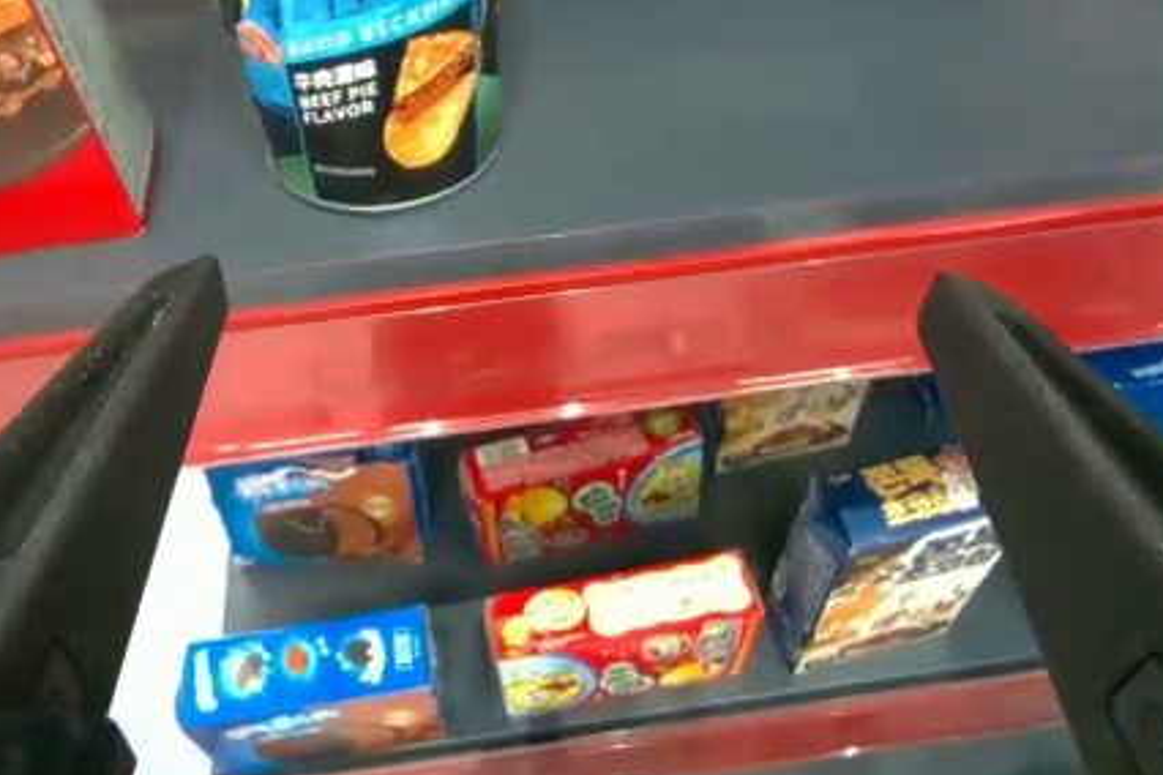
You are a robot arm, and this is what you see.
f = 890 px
**Question:** how long the red wafer box seen at column 626, row 634 is? Use millimeters. Format: JSON
**Answer:** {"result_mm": 149}

